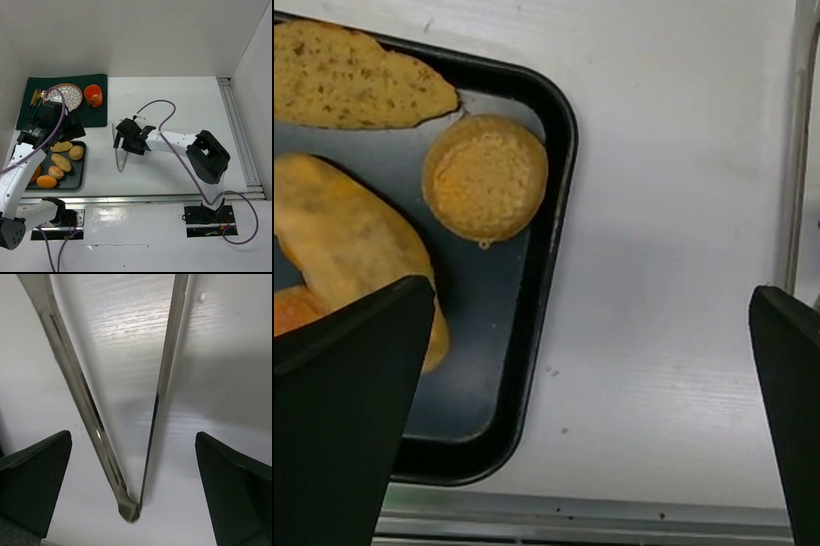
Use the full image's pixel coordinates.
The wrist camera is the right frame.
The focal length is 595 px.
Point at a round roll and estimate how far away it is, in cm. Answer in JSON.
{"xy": [485, 175], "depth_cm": 29.9}
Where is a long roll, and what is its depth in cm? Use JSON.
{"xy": [340, 237], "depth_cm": 28.9}
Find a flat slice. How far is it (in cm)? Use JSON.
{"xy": [340, 78], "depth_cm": 28.9}
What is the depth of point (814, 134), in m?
0.370
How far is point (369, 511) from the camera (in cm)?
11.5
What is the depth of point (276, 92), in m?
0.287
